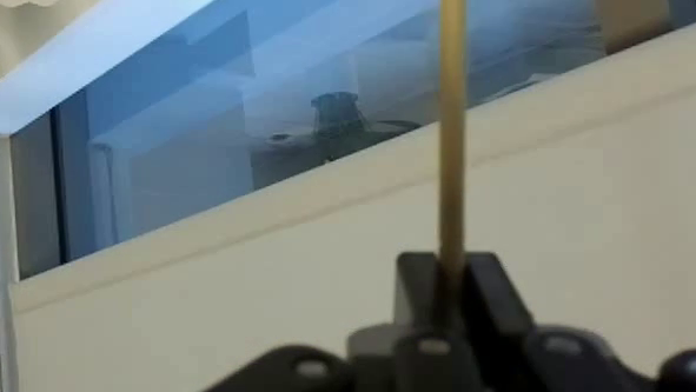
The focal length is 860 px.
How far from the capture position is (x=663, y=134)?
0.522 meters

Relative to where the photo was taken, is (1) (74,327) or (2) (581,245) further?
(1) (74,327)

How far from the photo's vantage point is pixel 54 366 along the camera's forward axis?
1.035 meters

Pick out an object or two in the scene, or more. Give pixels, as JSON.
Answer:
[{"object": "thin tan stick", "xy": [453, 50]}]

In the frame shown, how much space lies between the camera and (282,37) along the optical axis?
101.1cm

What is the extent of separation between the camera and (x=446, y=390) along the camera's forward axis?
115 millimetres

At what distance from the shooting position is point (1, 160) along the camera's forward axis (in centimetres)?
116.8

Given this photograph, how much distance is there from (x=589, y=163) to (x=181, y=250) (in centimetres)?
45.9

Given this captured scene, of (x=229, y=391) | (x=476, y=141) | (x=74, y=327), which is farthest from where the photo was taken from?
(x=74, y=327)

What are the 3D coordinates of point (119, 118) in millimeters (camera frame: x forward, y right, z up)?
(1207, -324, 110)

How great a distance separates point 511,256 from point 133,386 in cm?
50.8

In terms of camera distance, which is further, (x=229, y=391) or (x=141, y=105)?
(x=141, y=105)

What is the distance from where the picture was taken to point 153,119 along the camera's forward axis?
118.3 cm

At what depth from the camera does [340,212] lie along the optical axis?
72.6 centimetres

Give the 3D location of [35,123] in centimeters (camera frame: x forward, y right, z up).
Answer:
(121.0, -44.6, 10.5)

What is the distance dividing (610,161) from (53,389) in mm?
765

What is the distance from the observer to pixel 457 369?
122 millimetres

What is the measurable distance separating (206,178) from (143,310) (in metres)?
0.294
